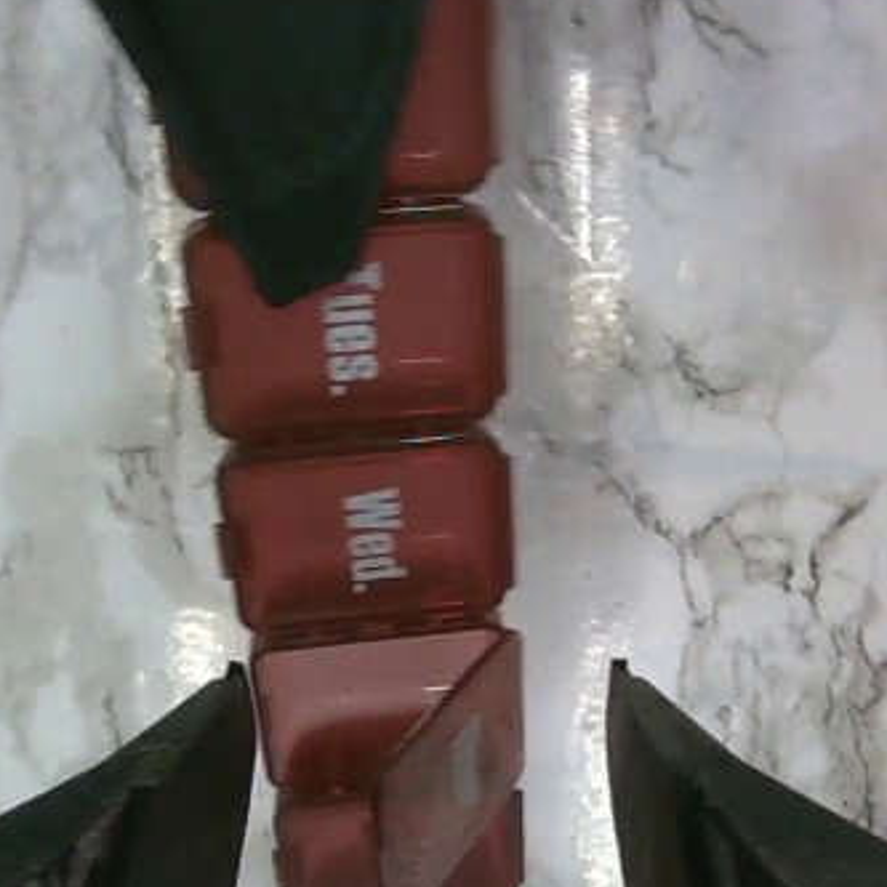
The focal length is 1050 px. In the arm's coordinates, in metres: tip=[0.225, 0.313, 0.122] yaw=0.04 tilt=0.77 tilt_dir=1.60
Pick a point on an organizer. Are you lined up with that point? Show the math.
Organizer: pixel (366, 486)
Going straight down, the gripper lands at: (429, 694)
Error right in the picture ≈ -0.007 m
Error up in the picture ≈ 0.031 m
Picture right, in the arm's axes = (cos(yaw), sin(yaw)) = (cos(0.04), sin(0.04)) = (0.999, 0.040)
Picture up, in the arm's axes = (-sin(yaw), cos(yaw)) = (-0.040, 0.999)
Move = error right × picture right + error up × picture up = -0.007 × (0.999, 0.040) + 0.031 × (-0.040, 0.999) = (-0.008, 0.031) m
New position = tip + move = (0.225, 0.313) + (-0.008, 0.031) = (0.217, 0.344) m
Length of the move = √((-0.008)² + 0.031²) = 0.032 m
Lined up (within 0.02 m)? 0.032 ≥ 0.02, so no
